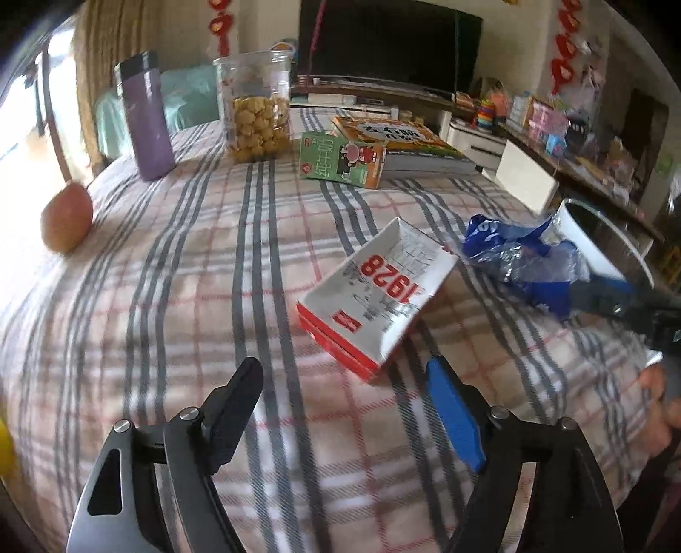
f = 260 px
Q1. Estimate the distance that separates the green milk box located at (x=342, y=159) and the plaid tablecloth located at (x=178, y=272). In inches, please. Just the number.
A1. 6.9

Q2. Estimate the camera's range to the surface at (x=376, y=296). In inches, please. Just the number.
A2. 4.7

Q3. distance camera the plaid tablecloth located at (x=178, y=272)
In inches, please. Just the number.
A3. 6.2

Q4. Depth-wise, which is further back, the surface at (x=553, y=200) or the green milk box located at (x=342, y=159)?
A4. surface at (x=553, y=200)

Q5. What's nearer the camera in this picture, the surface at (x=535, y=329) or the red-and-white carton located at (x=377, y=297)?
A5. red-and-white carton located at (x=377, y=297)

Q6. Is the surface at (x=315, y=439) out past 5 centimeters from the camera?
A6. yep

